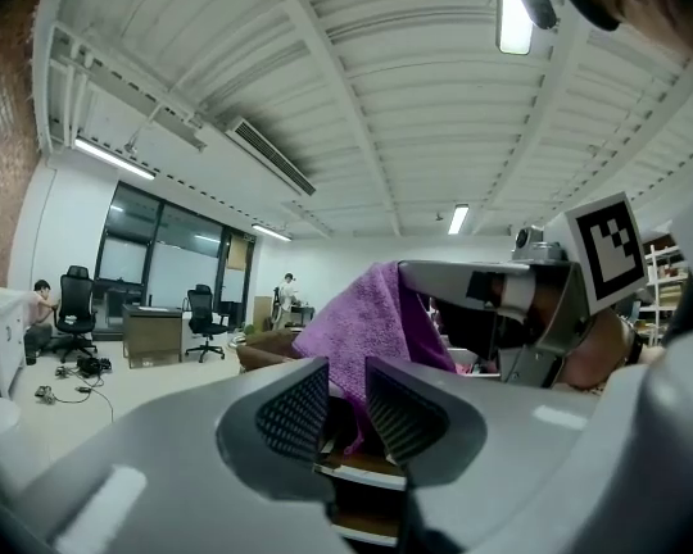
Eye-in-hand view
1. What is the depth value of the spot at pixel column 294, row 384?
approx. 8.1 cm
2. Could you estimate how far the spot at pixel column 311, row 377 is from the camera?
approx. 9.3 cm
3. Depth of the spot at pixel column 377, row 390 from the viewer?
approx. 10.0 cm
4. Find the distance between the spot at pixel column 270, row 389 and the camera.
approx. 7.3 cm
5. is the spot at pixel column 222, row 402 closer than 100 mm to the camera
yes
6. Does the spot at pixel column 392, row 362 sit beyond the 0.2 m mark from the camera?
no
